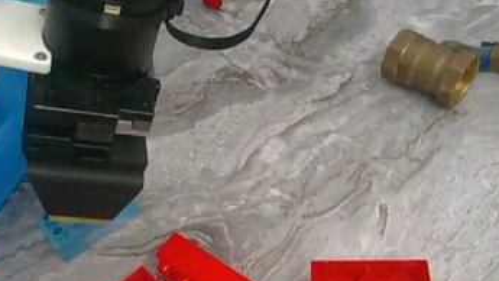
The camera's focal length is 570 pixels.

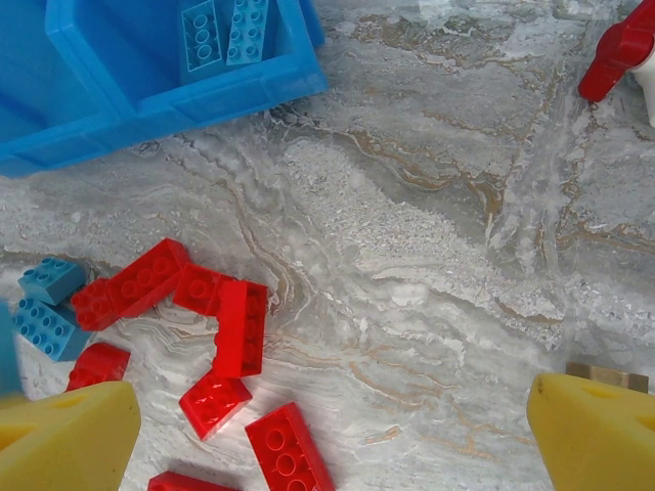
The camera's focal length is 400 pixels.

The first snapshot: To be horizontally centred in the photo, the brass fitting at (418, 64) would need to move left.
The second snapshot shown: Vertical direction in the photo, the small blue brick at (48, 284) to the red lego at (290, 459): down.
